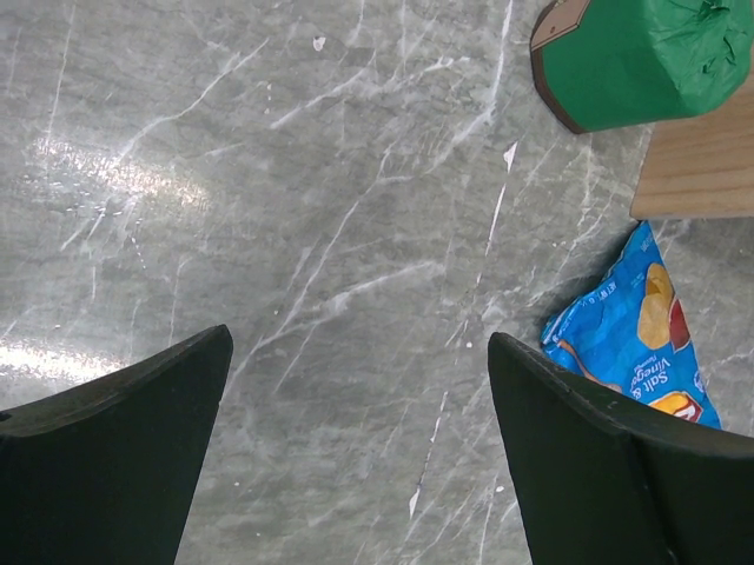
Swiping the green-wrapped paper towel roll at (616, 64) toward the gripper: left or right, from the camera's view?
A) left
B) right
A)
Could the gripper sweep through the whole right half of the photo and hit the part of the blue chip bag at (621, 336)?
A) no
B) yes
B)
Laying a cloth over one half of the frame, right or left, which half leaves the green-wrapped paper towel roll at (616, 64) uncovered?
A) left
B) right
A)
